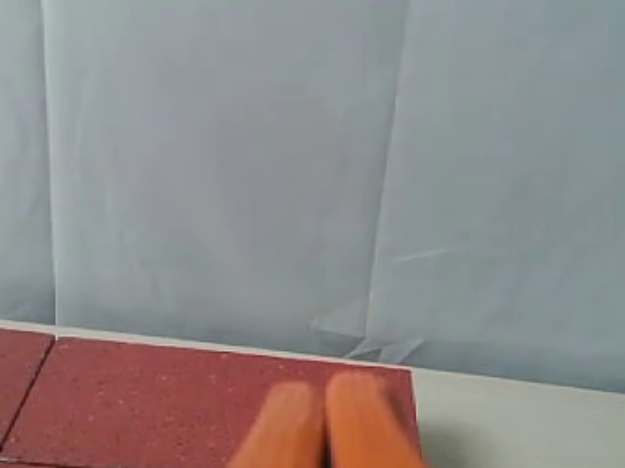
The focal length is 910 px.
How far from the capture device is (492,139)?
0.639 metres

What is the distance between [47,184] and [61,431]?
0.220m

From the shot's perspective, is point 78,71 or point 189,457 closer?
point 189,457

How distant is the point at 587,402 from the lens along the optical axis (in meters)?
0.688

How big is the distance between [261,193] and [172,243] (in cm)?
8.1

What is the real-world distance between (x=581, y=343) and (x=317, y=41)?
311mm

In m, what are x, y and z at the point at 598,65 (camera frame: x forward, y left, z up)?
(0.610, -0.193, 0.114)

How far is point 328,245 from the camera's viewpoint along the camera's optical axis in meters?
0.684

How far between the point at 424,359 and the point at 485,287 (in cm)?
7.9

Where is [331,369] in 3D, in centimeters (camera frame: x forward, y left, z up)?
(60.6, -1.3, -8.9)

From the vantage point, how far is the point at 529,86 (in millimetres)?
619

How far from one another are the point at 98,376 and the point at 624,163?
38.4 centimetres

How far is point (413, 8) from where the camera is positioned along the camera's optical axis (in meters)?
0.602

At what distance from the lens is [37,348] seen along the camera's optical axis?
59.1cm

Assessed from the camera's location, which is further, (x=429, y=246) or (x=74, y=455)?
(x=429, y=246)

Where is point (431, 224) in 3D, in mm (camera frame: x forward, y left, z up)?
(672, -88, 7)

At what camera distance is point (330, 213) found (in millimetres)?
673

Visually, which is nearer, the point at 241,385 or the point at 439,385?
the point at 241,385

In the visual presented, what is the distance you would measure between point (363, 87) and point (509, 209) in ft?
0.463

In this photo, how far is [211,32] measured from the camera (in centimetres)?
61.9

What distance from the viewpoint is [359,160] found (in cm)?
65.3
